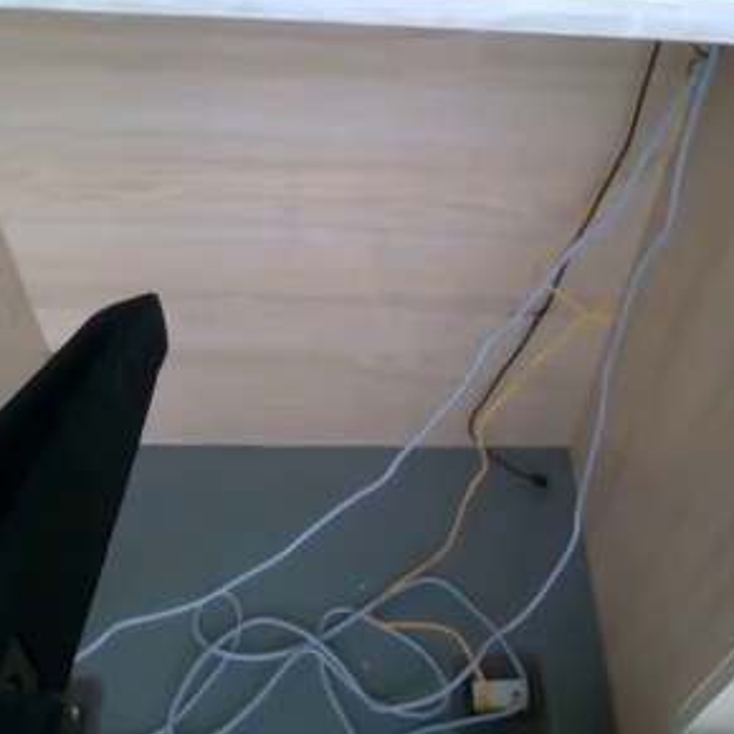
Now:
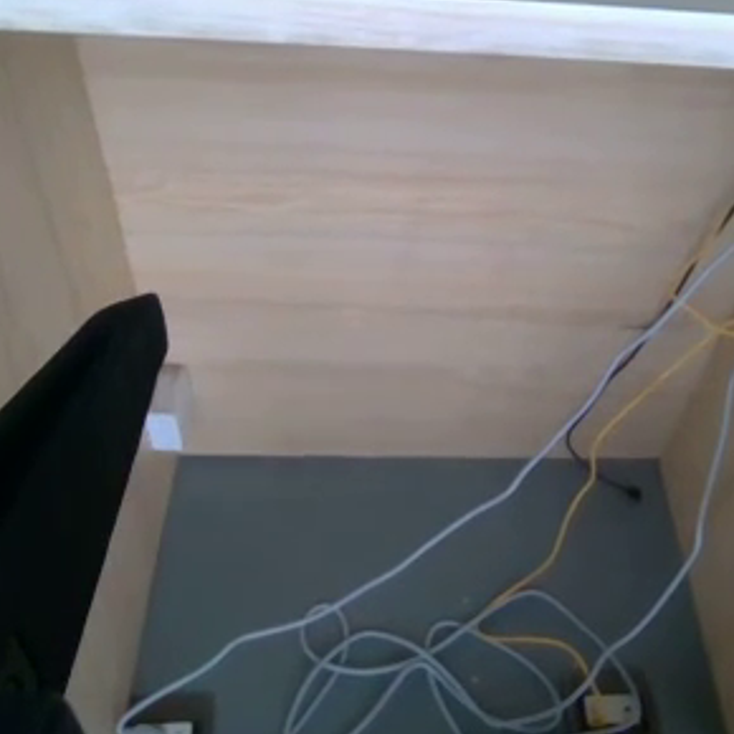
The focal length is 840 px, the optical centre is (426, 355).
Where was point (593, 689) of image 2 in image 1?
[477, 674]
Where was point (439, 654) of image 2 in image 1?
[329, 639]
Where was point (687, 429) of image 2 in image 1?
[586, 416]
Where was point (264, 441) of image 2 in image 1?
[170, 430]
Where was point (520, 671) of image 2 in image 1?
[409, 657]
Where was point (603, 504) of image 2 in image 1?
[505, 492]
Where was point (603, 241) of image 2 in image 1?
[477, 226]
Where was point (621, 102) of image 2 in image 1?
[473, 86]
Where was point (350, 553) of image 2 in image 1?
[250, 539]
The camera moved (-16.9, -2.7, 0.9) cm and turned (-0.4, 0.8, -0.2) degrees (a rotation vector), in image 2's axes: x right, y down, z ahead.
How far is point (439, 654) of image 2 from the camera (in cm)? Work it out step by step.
Match in image 1: (329, 639)
Lens distortion: small
Without the rotation = (329, 639) rotated by (0.4, -0.8, 0.2) degrees = (316, 633)
Disparity in x = 316 − 439 = -123 px
Pixels from centre = 316 − 426 = -110 px
Depth = (focal length × move right − pixels from centre × move ahead) / disparity = (840 × (-16.9) − (-110) × 0.9) / (-123) = (-14196 − (-99)) / (-123) = -14097 / (-123) = 114.6 cm
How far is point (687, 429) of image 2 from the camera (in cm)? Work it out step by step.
Match in image 1: (586, 416)
Lens distortion: small
Without the rotation = (586, 416) rotated by (0.4, -0.8, 0.2) degrees = (574, 410)
Disparity in x = 574 − 687 = -113 px
Pixels from centre = 574 − 426 = 148 px
Depth = (focal length × move right − pixels from centre × move ahead) / disparity = (840 × (-16.9) − 148 × 0.9) / (-113) = (-14196 − 133.2) / (-113) = -14329.2 / (-113) = 126.8 cm
